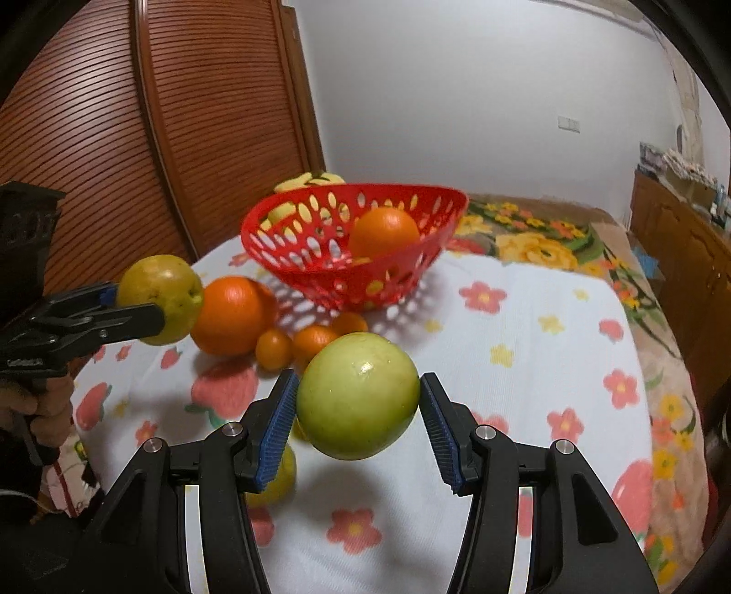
- Quick one: point (x=172, y=420) or point (x=551, y=236), which is farther out from the camera?
- That would be point (x=551, y=236).
- depth check: point (x=431, y=82) vs point (x=331, y=292), which is farther
- That would be point (x=431, y=82).
- farther from camera: point (x=381, y=220) or point (x=514, y=518)?
- Point (x=381, y=220) sits farther back.
- Let me check the distance from point (x=331, y=292) to point (x=172, y=420). Measure in centimeters.
- approx 20.0cm
- Give me the range from the camera to point (x=305, y=274). Measure in centimeters.
- 21.0cm, roughly.
